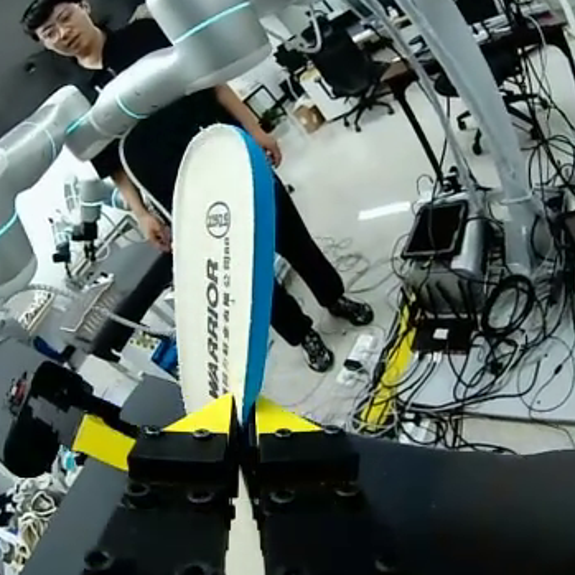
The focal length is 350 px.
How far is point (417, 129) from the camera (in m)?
1.218
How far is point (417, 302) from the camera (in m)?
1.073
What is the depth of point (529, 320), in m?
0.775
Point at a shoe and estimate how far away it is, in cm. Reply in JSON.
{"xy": [320, 358], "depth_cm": 140.8}
